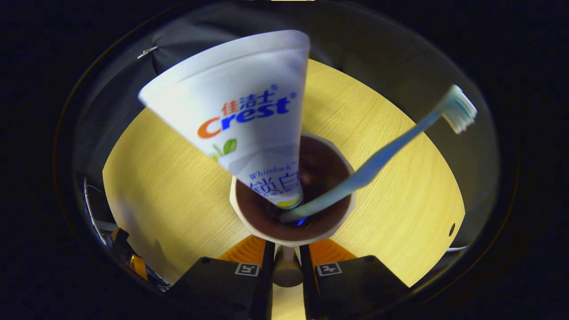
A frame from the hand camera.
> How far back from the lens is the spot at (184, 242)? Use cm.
around 14.9 centimeters
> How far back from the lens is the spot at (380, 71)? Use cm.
around 19.9 centimeters
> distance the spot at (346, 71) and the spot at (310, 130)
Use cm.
around 25.9 centimeters
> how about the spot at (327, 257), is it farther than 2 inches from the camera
yes
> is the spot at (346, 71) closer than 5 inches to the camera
no
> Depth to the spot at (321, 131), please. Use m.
around 0.218 meters
